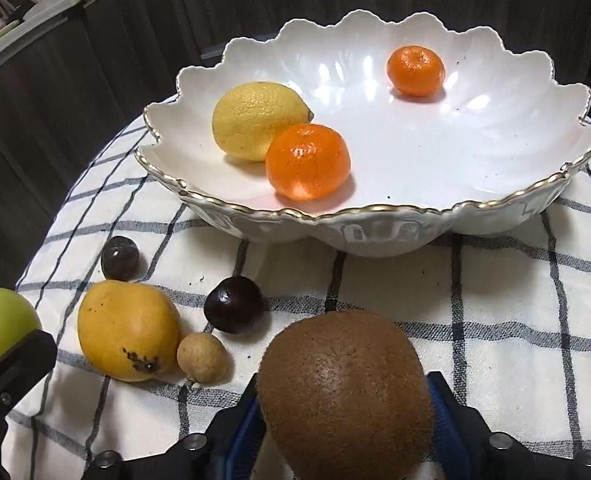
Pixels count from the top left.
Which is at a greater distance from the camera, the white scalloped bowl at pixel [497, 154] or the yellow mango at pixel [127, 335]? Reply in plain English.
The white scalloped bowl, by depth.
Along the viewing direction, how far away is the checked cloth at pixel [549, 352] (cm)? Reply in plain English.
Estimated at 10.6cm.
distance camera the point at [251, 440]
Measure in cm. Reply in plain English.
8.2cm from the camera.
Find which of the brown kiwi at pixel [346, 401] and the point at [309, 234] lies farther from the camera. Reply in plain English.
It would be the point at [309, 234].
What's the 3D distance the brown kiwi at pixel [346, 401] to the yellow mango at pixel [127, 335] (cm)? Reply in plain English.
Roughly 9.8cm in a straight line.
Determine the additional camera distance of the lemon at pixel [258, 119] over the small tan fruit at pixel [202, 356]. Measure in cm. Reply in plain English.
It's 5.5cm farther away.
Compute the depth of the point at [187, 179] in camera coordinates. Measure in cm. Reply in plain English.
It's 16.9cm away.
